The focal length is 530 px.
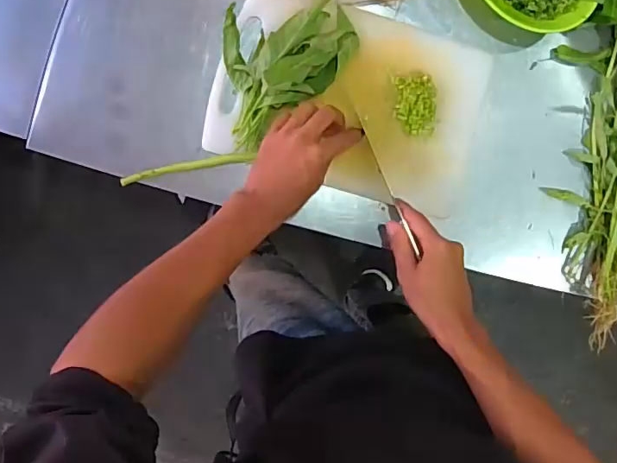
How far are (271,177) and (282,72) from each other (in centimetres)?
12.6

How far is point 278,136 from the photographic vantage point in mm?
529

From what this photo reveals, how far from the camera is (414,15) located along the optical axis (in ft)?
1.892

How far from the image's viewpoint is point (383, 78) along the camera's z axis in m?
0.576

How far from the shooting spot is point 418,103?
1.871 ft

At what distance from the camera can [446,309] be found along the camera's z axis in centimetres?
49.4

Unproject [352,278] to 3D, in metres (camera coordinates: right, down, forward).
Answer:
(0.117, 0.125, 1.401)

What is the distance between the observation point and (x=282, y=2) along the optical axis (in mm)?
568

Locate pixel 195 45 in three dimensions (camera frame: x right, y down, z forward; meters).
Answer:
(-0.137, -0.212, 0.582)

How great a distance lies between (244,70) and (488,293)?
44.53 inches

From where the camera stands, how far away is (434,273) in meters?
0.503

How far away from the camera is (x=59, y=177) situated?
124.8 cm

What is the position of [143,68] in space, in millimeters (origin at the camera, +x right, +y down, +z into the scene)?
(-200, -186, 582)

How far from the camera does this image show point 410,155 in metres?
0.590
